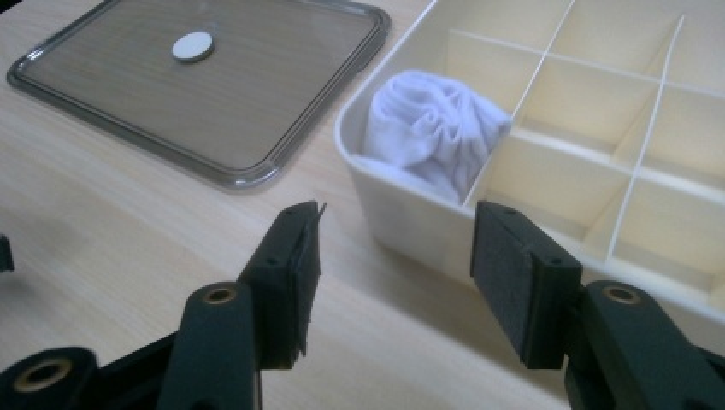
Planning a pinch grasp on the white cloth at pixel (431,130): how wide is it in m?
=> About 0.057 m
Can you tell how far the compartment box at pixel (389,212) is from the camera in m?
=> About 0.168 m
